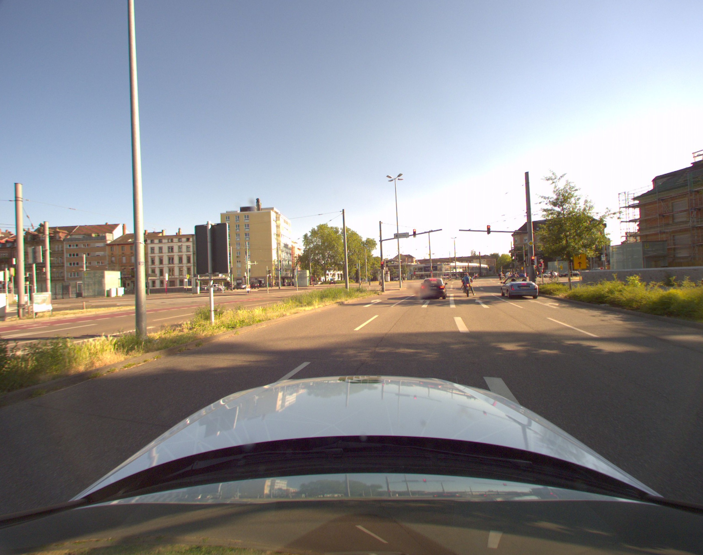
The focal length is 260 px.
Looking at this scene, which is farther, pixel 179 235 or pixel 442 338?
pixel 179 235

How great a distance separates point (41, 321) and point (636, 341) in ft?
70.5

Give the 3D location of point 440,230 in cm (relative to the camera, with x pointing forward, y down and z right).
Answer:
(2595, -446, 833)

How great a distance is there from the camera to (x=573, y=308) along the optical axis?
1121cm

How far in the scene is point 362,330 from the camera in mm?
7462

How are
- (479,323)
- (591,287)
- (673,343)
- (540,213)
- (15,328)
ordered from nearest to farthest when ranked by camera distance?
(673,343) → (479,323) → (15,328) → (591,287) → (540,213)

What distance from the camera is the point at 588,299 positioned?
42.4 ft

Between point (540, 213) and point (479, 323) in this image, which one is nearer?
point (479, 323)

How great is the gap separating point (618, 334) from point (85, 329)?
16576mm

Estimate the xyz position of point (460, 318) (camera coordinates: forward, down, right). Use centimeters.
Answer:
(929, 149, 367)

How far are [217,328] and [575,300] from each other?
1672cm

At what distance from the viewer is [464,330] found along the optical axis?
732 centimetres

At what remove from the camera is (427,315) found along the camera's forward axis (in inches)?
402

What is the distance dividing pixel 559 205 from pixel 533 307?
27.5ft

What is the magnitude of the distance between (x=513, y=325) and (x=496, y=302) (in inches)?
280

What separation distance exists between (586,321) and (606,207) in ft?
34.5

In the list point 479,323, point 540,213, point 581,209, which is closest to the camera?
point 479,323

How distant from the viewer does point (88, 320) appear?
12026 mm

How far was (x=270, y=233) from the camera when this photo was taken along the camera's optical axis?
78.8 m

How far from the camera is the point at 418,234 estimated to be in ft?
86.6

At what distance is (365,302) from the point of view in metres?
16.1

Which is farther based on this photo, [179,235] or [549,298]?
[179,235]

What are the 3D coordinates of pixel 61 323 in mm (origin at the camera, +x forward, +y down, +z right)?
(11185, 1998, -12557)
